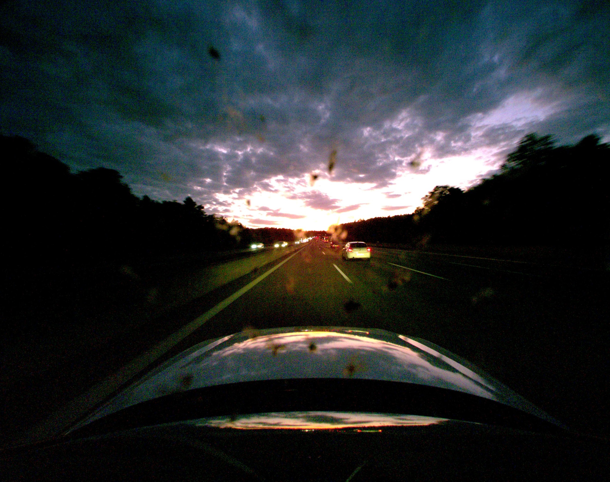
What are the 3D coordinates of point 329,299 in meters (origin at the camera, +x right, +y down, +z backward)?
(0.52, 1.50, -5.81)

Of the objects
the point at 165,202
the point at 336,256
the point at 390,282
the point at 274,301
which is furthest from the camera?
the point at 165,202

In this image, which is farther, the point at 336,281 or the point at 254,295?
the point at 336,281

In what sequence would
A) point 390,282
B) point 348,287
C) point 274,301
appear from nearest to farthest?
point 274,301, point 348,287, point 390,282

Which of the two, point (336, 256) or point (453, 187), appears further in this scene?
point (453, 187)

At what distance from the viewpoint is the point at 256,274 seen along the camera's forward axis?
34.5 ft

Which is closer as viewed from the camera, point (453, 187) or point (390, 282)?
point (390, 282)

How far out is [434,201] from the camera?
58232 millimetres

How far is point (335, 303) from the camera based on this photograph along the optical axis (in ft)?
18.0

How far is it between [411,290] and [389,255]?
15.6m

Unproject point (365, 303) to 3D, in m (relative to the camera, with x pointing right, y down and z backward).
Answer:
(1.30, 1.47, -5.29)

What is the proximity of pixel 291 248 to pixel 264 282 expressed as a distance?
27.1 meters

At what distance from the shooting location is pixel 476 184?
190ft

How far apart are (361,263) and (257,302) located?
10456 mm

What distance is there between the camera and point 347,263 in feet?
46.9

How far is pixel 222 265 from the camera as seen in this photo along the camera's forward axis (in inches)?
341

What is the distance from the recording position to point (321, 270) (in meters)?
11.4

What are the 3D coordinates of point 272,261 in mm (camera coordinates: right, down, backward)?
(-2707, 1616, -16941)

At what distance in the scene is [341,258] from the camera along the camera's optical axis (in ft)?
61.9

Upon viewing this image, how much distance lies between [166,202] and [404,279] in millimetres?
85278

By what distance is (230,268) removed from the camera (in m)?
9.43

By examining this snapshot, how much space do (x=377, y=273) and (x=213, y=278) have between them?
660cm

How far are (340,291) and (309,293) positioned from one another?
90 centimetres
